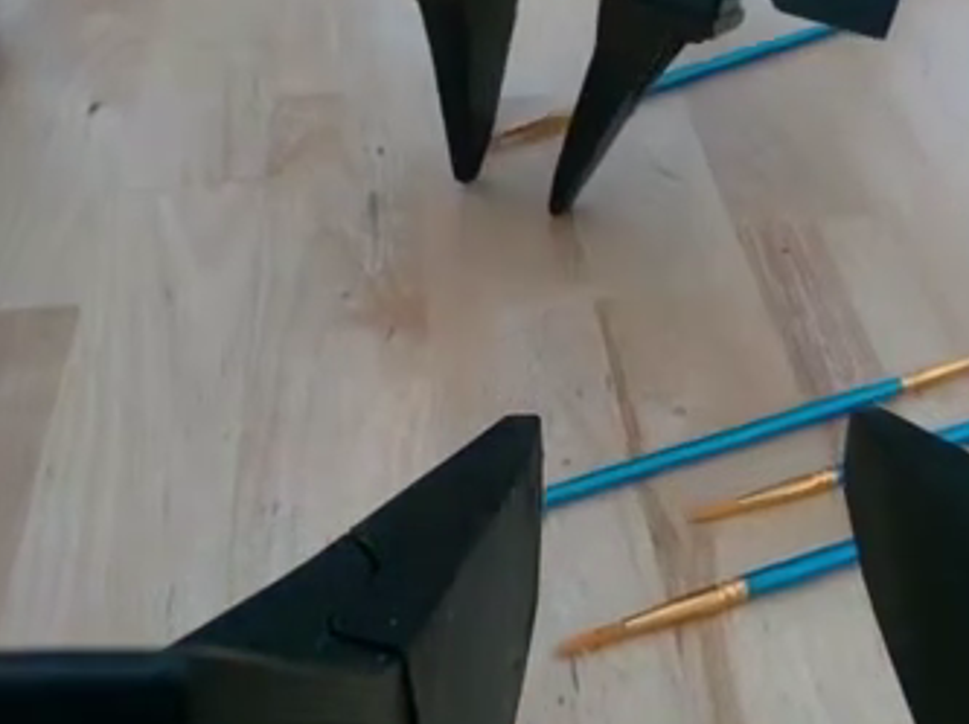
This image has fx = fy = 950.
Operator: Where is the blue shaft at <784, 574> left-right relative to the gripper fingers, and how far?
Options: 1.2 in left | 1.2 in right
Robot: 1.2 in right
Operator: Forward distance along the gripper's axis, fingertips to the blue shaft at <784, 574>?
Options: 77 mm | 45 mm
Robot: 77 mm
